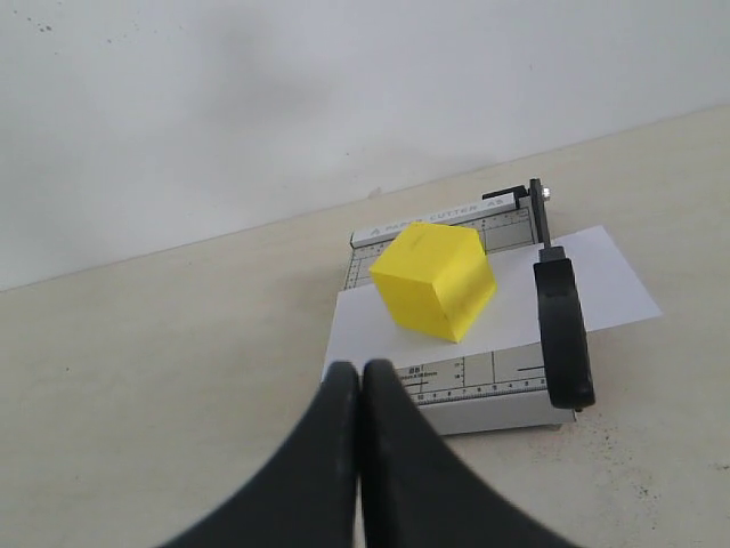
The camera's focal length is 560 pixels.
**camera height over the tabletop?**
The camera is at 13.1 inches.

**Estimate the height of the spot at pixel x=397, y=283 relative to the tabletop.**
It's 3.5 inches up.

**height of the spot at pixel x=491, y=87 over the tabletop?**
Its height is 3.6 inches.

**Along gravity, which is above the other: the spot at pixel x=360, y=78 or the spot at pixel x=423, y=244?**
It's the spot at pixel x=360, y=78.

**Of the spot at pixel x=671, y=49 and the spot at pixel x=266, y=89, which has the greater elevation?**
The spot at pixel x=266, y=89 is higher.

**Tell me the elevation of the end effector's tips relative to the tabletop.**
I'd estimate 9.6 inches.

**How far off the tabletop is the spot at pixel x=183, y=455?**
Its height is 0.0 inches.

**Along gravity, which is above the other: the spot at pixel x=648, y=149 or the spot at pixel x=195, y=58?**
It's the spot at pixel x=195, y=58.

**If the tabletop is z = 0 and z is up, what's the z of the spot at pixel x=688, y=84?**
Its height is 1.2 inches.

